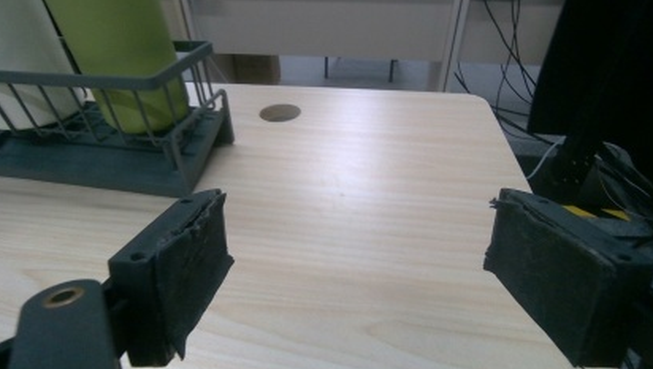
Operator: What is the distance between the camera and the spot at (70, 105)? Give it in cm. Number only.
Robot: 30.6
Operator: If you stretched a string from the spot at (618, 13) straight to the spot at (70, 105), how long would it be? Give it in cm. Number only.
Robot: 137.1
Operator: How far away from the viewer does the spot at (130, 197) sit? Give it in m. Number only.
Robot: 0.292
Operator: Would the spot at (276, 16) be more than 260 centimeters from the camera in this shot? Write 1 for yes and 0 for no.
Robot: 0
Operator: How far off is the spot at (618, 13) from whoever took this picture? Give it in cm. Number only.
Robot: 101.1
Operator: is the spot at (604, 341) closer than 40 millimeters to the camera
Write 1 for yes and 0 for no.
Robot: 0
